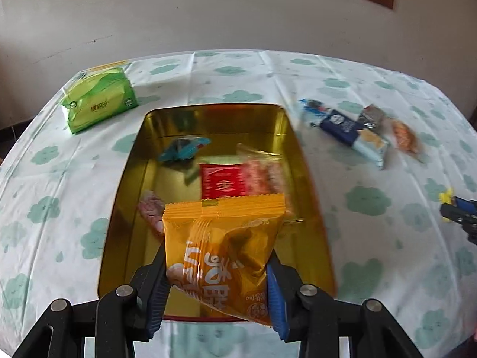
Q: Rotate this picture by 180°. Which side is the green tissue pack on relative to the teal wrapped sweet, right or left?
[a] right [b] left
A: a
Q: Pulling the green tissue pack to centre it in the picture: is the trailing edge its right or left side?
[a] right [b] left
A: b
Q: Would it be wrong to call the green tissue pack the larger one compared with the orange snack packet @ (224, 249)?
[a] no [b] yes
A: a
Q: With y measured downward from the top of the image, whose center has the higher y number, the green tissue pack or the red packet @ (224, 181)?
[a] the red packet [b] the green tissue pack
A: a
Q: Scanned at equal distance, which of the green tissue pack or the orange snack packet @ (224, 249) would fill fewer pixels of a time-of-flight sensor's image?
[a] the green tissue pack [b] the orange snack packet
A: b
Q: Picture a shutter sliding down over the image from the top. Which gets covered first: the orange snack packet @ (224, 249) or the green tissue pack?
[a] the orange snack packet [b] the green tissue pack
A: b
